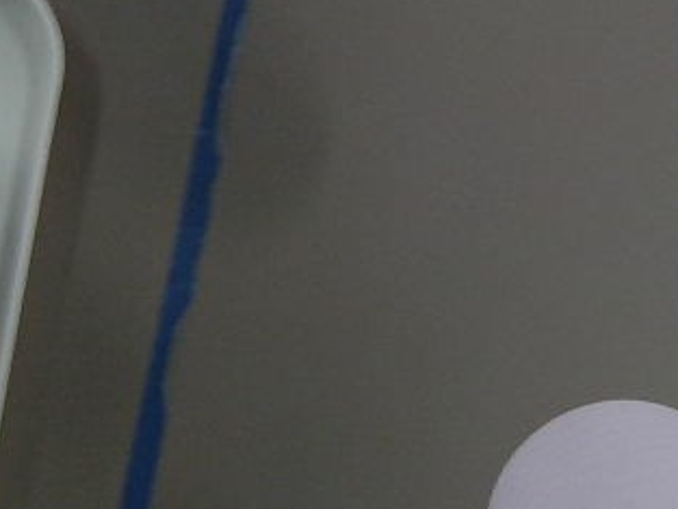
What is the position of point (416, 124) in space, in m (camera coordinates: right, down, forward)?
(0.027, -0.046, 0.351)

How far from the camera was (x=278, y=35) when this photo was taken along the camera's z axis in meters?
0.343

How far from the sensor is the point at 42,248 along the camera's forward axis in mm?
346

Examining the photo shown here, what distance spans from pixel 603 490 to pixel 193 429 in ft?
0.671

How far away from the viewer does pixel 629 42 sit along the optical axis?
0.354 meters

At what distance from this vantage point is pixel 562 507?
183 mm

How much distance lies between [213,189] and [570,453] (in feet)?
0.602

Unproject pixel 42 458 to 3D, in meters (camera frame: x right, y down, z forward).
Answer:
(-0.100, 0.069, 0.356)

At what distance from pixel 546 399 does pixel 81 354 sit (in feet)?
0.542

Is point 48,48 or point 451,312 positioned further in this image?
point 451,312

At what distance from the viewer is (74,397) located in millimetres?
354

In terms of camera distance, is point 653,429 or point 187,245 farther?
point 187,245

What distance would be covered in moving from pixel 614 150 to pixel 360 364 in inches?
4.73

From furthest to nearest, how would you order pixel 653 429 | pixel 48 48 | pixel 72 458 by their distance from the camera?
pixel 72 458 → pixel 48 48 → pixel 653 429

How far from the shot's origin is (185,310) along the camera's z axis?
353 millimetres

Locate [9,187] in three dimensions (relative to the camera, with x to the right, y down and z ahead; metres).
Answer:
(-0.107, -0.022, 0.341)

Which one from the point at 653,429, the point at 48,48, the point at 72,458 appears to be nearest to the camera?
the point at 653,429

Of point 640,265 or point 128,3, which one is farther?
point 640,265

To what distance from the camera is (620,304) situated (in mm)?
367

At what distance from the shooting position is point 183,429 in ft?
1.177

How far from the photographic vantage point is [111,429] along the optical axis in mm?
357

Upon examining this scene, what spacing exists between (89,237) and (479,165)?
0.136m

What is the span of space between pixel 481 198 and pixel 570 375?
0.075 metres
